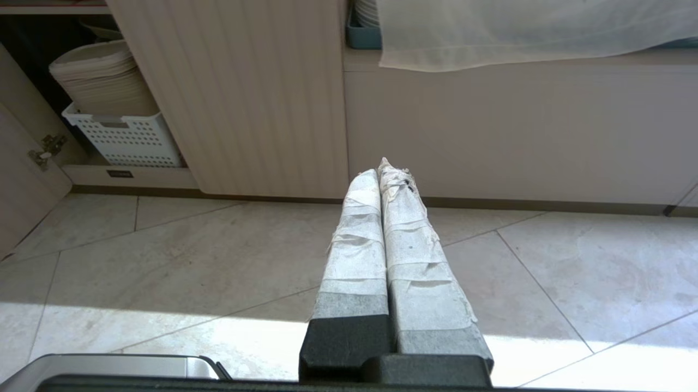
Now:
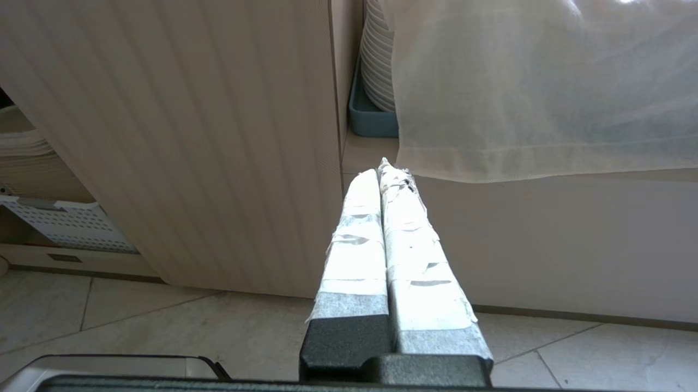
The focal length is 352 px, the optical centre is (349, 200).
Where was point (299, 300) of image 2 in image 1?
[309, 205]
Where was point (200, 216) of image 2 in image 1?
[237, 118]
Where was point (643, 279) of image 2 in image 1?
[567, 160]
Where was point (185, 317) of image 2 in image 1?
[218, 219]
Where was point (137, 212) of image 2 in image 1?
[189, 117]
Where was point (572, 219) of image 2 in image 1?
[507, 103]
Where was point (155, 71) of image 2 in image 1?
out of view
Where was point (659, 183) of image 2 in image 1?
[559, 67]
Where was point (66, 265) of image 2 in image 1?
[119, 182]
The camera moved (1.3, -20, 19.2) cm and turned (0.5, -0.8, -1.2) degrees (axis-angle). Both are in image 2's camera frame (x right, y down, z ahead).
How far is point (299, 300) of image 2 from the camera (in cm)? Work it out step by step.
Same point in image 1: (309, 205)
Lens distortion: small
Without the rotation = (309, 205) rotated by (-0.5, 0.8, 1.2) degrees = (314, 207)
Disparity in y = 207 - 300 = -93 px
Pixels from centre = 207 - 200 = 7 px
Depth = (focal length * move down - pixels from centre * move ahead) / disparity = (352 * (-20) - 7 * 19.2) / (-93) = (-7040 - 134.4) / (-93) = -7174.4 / (-93) = 77.1 cm
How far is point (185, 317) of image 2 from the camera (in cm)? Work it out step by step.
Same point in image 1: (218, 219)
Lens distortion: small
Without the rotation = (218, 219) rotated by (-0.5, 0.8, 1.2) degrees = (223, 219)
Disparity in y = 219 - 317 = -98 px
Pixels from centre = 219 - 200 = 19 px
Depth = (focal length * move down - pixels from centre * move ahead) / disparity = (352 * (-20) - 19 * 19.2) / (-98) = (-7040 - 364.8) / (-98) = -7404.8 / (-98) = 75.6 cm
